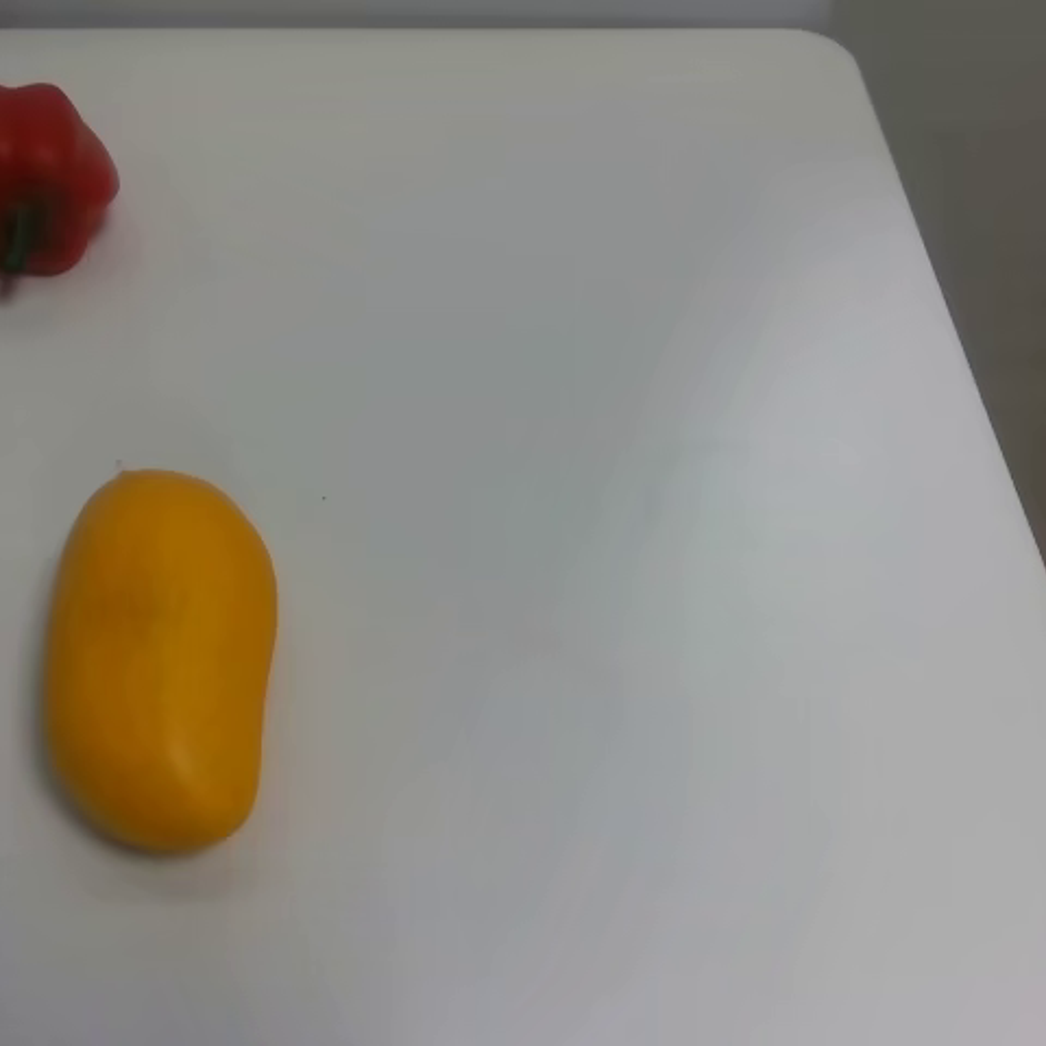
> need width of the mango located at (x=164, y=600)
Reply in plain English.
The real-world width of the mango located at (x=164, y=600) is close to 6.4 cm.
> What's the range from the camera to the mango located at (x=164, y=600)? Reply in plain English.
Measured from the camera, the mango located at (x=164, y=600) is 37.4 cm away.
> Length of the mango located at (x=164, y=600) (longest side)? Reply in plain English.
Measured end to end, the mango located at (x=164, y=600) is approximately 11.4 cm.
